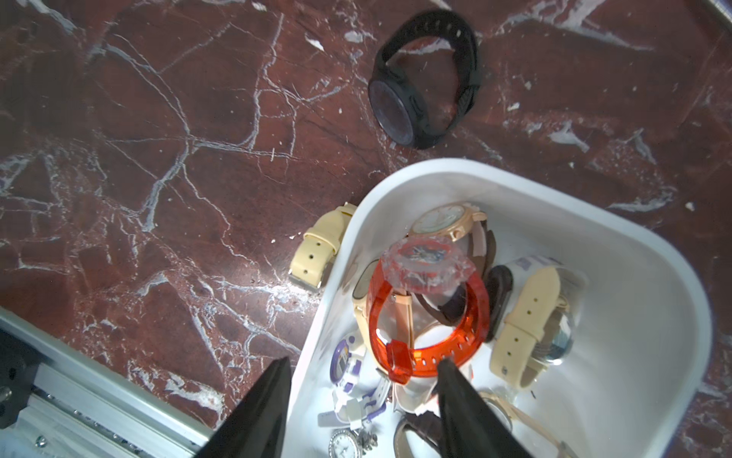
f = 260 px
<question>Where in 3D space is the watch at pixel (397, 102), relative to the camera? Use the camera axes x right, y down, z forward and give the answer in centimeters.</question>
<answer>(2.1, -6.3, 14.1)</answer>
